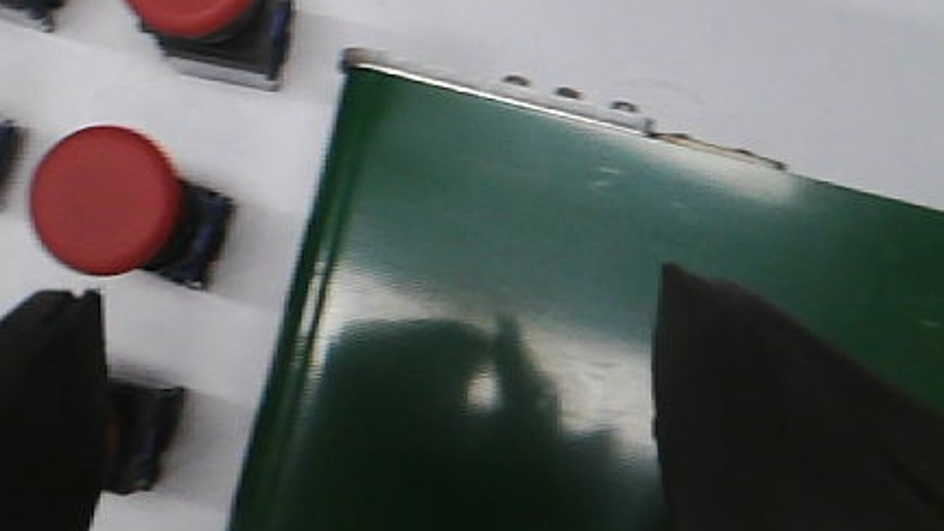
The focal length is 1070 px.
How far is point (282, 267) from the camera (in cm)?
33.6
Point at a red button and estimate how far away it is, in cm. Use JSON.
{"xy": [103, 197], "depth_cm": 26.8}
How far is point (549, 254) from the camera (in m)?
0.264
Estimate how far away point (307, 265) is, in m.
0.270
